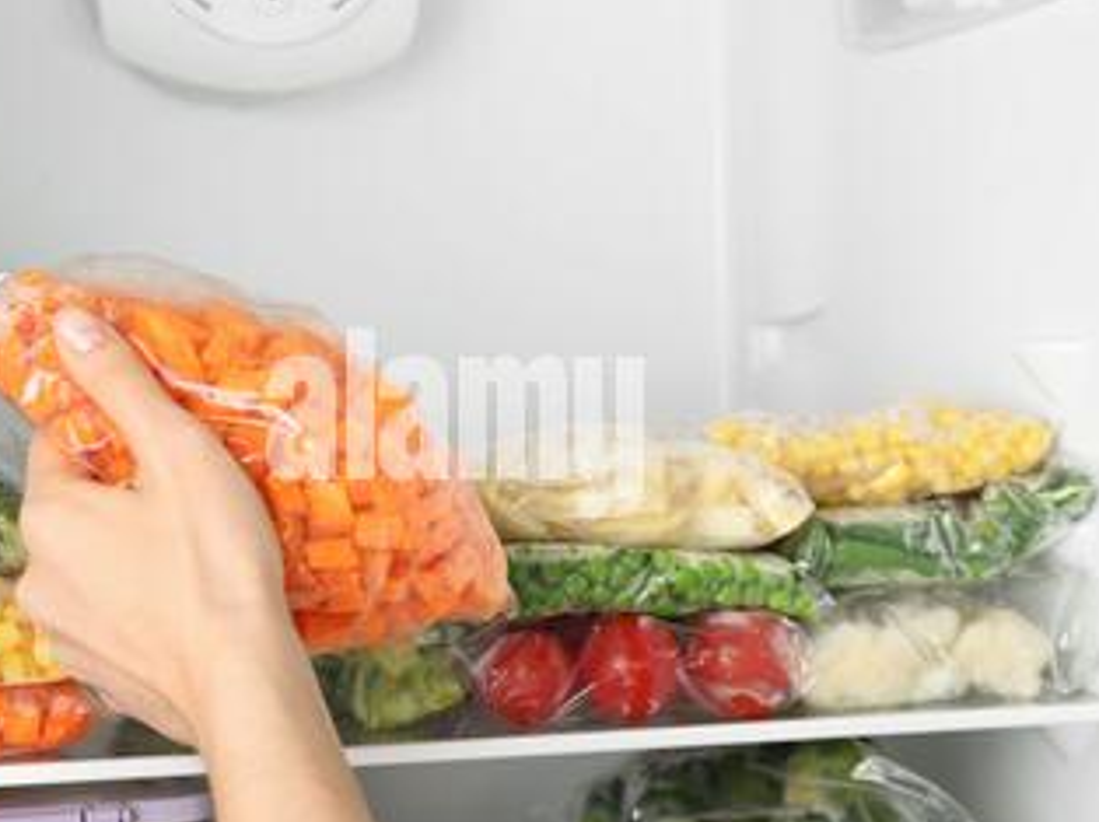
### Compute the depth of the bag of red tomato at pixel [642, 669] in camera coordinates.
It's about 122.9 centimeters away.

